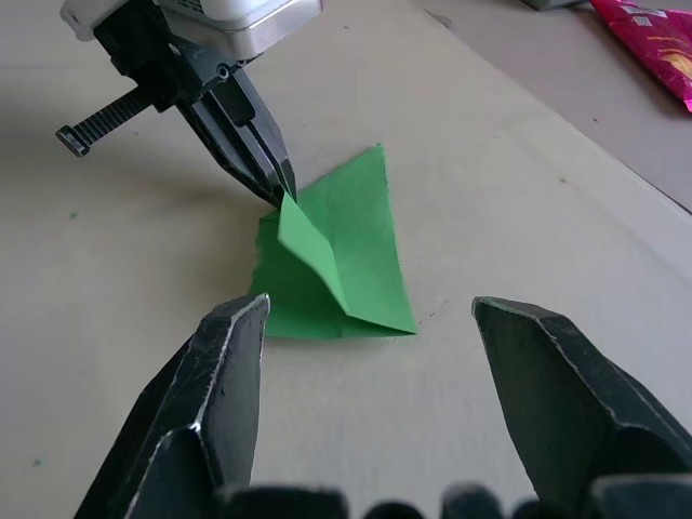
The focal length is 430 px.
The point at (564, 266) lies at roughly 21.2 cm from the camera.
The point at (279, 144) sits 20.9 cm from the camera.
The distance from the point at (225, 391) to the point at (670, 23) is 52.3 cm.
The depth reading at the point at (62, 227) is 19.6 cm.
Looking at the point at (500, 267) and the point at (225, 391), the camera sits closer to the point at (225, 391).
